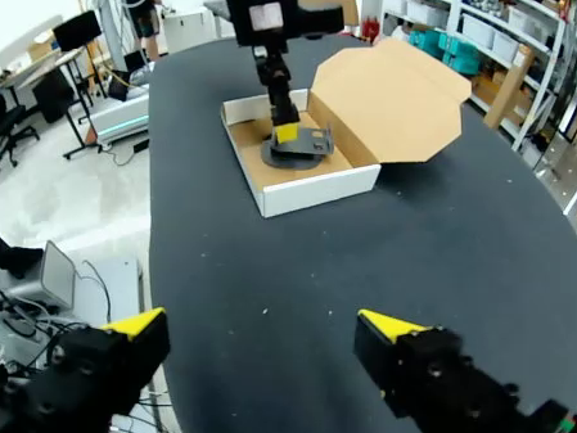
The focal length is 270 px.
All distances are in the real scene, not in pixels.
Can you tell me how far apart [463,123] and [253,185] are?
1.587 feet

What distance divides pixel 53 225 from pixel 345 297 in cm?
169.6

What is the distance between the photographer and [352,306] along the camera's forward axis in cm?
23.5

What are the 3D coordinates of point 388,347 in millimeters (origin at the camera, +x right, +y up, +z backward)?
(35, -44, -80)

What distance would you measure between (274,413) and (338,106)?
14.58 inches

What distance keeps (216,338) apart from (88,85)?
3.156 meters

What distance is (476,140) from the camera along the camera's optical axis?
1.424 feet

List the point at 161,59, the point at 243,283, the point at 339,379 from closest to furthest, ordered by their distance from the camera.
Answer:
the point at 339,379 → the point at 243,283 → the point at 161,59

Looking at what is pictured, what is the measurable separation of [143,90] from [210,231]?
1674 mm

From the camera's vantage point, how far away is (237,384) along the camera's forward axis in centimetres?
18.7

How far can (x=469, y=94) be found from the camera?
0.261 m

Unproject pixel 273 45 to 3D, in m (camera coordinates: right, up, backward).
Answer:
(-0.011, 0.163, -0.220)

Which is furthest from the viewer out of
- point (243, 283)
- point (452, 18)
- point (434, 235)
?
point (452, 18)

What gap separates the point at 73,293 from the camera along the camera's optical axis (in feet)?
2.681

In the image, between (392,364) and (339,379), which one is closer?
(392,364)

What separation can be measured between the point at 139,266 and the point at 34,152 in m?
2.016

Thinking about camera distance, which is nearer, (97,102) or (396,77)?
(396,77)

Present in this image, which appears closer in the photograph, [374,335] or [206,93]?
[374,335]

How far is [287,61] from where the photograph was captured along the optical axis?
60.2 centimetres

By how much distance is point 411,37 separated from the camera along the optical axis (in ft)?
6.970

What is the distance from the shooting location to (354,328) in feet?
0.730

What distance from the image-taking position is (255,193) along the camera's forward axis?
29.6cm

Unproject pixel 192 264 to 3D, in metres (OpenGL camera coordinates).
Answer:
(-0.095, -0.048, -0.254)
